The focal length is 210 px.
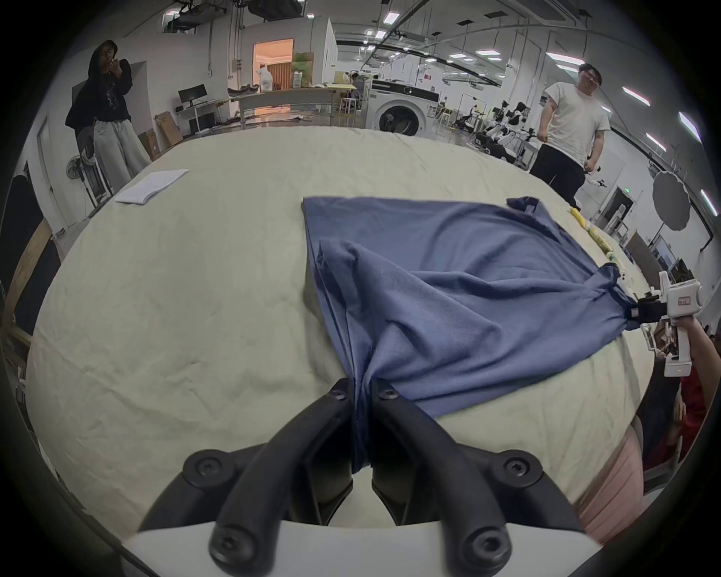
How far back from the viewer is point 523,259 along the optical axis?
281mm

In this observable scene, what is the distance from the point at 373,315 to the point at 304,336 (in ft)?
0.205

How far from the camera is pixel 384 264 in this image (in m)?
0.190

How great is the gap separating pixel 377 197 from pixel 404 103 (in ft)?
5.588

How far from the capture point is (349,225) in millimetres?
275

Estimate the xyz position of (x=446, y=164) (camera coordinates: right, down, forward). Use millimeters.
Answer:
(254, -371, 532)

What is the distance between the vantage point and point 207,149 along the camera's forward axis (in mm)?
480

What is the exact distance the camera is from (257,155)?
424 mm

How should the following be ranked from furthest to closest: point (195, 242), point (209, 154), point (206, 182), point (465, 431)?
point (209, 154) > point (206, 182) > point (195, 242) > point (465, 431)

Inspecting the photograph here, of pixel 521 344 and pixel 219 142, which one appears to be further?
pixel 219 142

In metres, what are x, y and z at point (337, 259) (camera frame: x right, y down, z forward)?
(-0.023, -0.028, 0.200)

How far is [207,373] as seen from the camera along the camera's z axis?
141 mm

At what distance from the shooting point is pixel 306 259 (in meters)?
0.231

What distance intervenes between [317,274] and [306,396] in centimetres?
11.5

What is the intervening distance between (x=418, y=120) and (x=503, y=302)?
1.939 metres

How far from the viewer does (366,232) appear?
27.1cm

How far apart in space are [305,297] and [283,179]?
26.8 cm

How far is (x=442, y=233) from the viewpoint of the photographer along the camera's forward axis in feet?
0.939

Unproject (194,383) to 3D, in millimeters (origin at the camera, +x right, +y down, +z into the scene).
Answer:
(-141, 80, 133)

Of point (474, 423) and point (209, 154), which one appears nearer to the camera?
point (474, 423)

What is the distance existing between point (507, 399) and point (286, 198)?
38.6 cm

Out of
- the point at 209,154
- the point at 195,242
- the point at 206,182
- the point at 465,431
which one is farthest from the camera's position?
the point at 209,154

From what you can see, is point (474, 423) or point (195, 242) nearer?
point (474, 423)
